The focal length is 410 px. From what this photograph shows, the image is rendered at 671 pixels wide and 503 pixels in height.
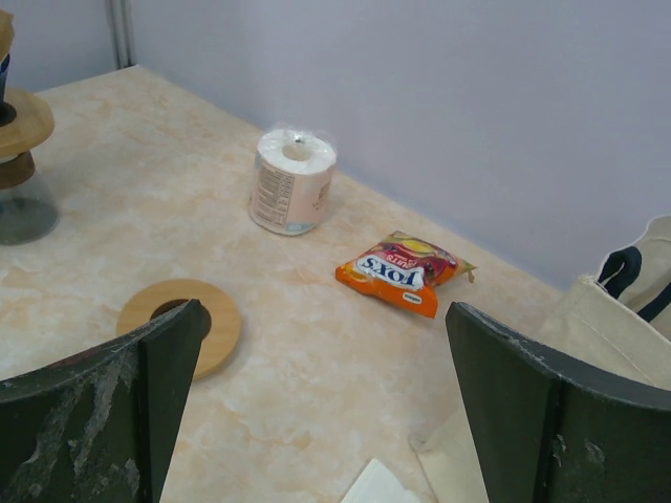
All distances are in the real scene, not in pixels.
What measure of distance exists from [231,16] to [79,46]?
1.023 ft

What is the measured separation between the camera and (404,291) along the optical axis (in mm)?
498

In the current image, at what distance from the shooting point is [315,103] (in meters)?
0.69

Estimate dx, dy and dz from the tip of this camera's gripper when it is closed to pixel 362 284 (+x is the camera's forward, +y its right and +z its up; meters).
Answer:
(0.375, 0.038, -0.017)

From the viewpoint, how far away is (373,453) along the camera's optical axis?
402 millimetres

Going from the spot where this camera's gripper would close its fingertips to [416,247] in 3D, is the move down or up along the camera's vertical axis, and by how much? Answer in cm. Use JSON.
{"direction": "up", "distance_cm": 3.0}

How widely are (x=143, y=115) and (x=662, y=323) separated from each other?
78.1 centimetres

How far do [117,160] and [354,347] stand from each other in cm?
44.6

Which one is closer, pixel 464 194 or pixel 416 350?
pixel 416 350

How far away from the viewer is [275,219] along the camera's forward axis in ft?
1.84

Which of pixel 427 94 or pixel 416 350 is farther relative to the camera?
pixel 427 94

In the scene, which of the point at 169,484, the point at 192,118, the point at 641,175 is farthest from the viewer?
the point at 192,118

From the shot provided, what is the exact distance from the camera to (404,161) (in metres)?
0.67

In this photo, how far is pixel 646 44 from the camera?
1.479 feet

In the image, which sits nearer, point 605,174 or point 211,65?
point 605,174

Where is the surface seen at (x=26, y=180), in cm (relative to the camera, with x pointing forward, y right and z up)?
(43.7, -33.2, 8.0)

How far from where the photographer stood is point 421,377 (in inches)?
18.69

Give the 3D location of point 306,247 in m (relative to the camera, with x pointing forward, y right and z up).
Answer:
(0.576, -0.040, 0.010)

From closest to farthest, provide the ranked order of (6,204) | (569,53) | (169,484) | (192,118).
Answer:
(169,484) → (6,204) → (569,53) → (192,118)

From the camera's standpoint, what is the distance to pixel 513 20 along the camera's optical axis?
49.8 centimetres

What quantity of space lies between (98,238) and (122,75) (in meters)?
0.44

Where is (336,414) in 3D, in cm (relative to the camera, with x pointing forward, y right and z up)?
(42.0, 0.1, -16.3)

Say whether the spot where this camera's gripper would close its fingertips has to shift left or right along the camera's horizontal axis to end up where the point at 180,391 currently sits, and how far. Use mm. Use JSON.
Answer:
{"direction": "left", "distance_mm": 44}

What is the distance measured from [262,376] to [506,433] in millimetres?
359

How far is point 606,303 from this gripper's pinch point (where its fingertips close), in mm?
189

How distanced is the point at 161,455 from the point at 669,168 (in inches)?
24.60

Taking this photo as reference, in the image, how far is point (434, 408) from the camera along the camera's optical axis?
451 millimetres
